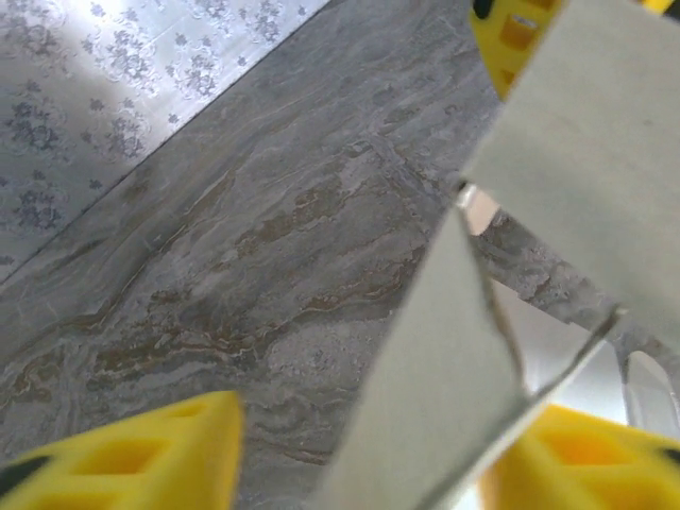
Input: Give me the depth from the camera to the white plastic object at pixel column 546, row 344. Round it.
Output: 0.29 m.
